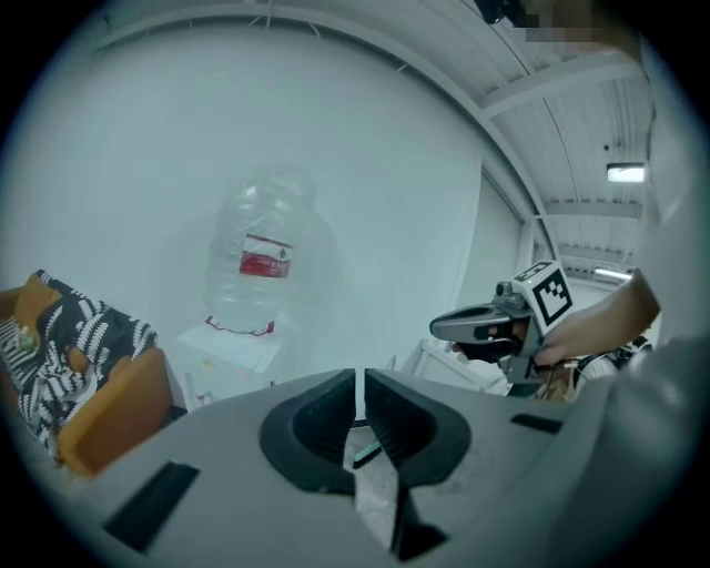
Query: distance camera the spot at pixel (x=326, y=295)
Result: About 83.9 cm.
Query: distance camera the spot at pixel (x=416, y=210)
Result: About 92.9 cm.
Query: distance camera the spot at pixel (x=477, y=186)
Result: About 109.7 cm.
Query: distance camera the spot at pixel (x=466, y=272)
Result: About 135.0 cm.
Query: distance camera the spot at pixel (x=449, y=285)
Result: About 115.1 cm.
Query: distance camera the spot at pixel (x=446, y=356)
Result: About 95.4 cm.
